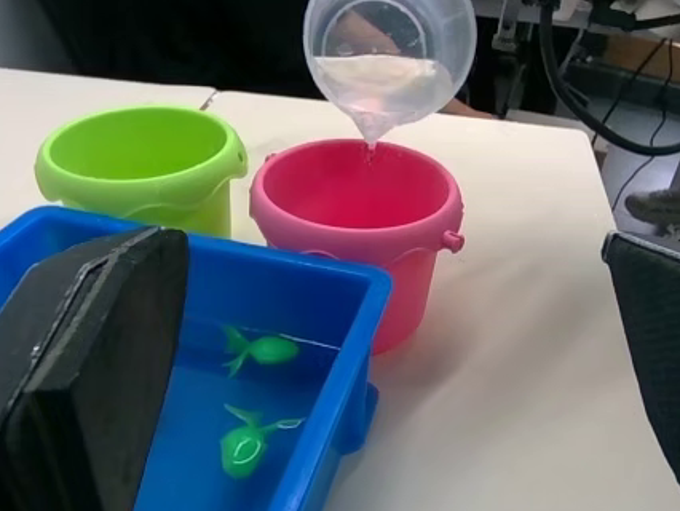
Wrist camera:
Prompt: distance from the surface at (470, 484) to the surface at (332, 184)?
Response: Straight line: 18.9 centimetres.

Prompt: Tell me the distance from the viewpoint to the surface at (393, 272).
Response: Maybe 29.8 centimetres.

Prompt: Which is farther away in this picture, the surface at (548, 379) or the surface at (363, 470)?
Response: The surface at (548, 379).

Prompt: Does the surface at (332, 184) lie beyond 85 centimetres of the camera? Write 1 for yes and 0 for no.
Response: 0

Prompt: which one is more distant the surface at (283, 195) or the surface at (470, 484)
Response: That would be the surface at (283, 195).

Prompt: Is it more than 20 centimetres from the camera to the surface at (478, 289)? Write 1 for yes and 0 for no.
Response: 1

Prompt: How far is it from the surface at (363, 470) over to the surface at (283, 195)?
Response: Looks like 15.6 centimetres.

